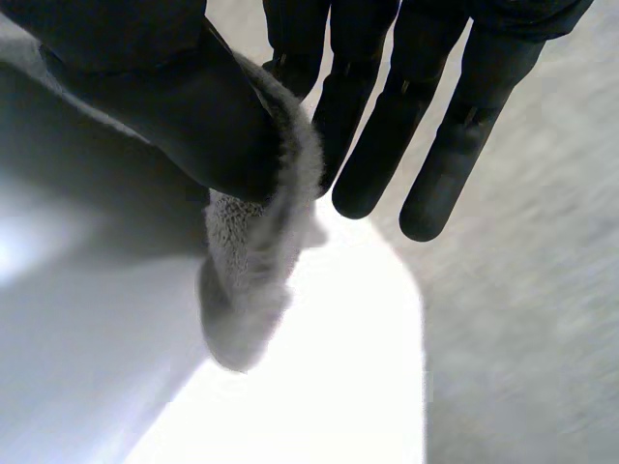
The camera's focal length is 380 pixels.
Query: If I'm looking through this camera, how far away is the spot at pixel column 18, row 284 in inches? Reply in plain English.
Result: That's 6.6 inches.
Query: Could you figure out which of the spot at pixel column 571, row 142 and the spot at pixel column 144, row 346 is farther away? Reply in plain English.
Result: The spot at pixel column 571, row 142 is further.
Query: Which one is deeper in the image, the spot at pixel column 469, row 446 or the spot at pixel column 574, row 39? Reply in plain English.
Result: The spot at pixel column 469, row 446 is further.
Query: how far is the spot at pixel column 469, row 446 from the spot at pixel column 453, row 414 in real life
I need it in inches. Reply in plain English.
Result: It's about 3.1 inches.
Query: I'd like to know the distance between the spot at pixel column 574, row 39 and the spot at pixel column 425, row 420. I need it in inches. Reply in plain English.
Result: approx 26.3 inches
